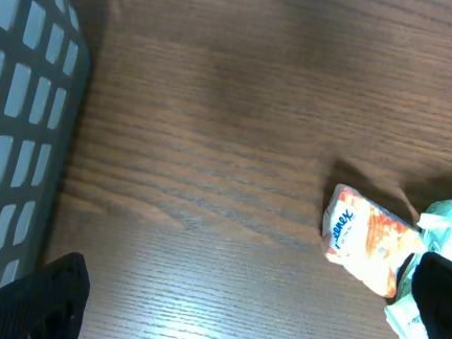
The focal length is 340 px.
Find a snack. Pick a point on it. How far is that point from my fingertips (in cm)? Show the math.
Where the fingertips would meet: at (246, 271), depth: about 9.5 cm
Snack: at (370, 241), depth: about 21.8 cm
Forward = object depth - fingertip depth = 21.8 - 9.5 = 12.3 cm
Right of the fingertips: about 7.9 cm
Down from the fingertips: about 2.4 cm
Distance = sqrt(forward^2 + right^2 + down^2) = sqrt(12.3^2 + 7.9^2 + 2.4^2) = 14.8 cm
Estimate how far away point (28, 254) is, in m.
0.230
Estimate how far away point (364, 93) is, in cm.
26.9
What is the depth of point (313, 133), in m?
0.265
